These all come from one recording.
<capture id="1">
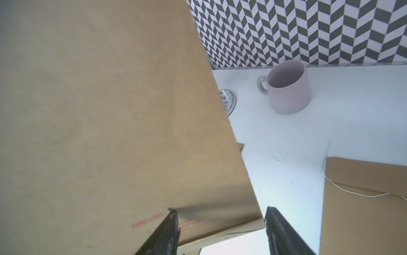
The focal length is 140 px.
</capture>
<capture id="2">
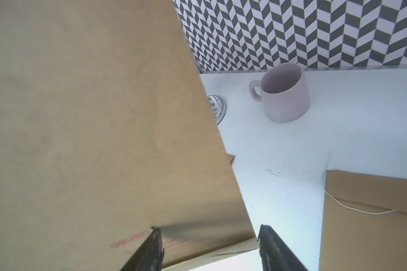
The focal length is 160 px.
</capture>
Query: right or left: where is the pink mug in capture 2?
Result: right
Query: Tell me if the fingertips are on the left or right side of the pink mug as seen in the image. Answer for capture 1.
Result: left
